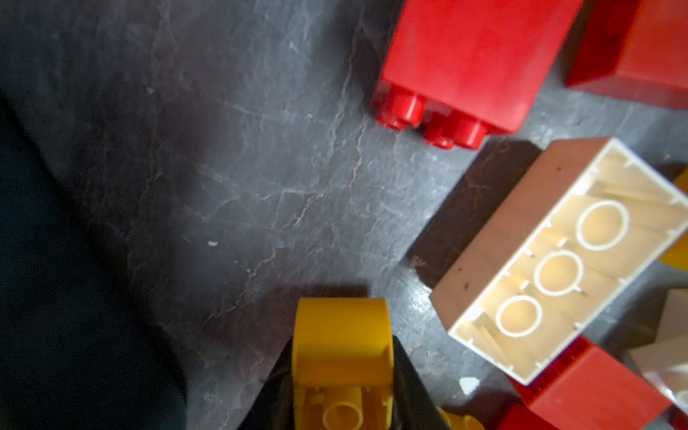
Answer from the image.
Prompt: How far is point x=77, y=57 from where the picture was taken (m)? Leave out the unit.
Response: 0.081

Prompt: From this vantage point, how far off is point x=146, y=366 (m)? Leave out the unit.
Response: 0.093

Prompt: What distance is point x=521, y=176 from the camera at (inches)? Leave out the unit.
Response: 3.3

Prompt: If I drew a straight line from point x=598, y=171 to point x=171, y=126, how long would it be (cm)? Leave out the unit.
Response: 13.5

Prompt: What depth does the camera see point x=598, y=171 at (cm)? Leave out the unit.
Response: 6.8

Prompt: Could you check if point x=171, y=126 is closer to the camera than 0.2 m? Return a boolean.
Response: true

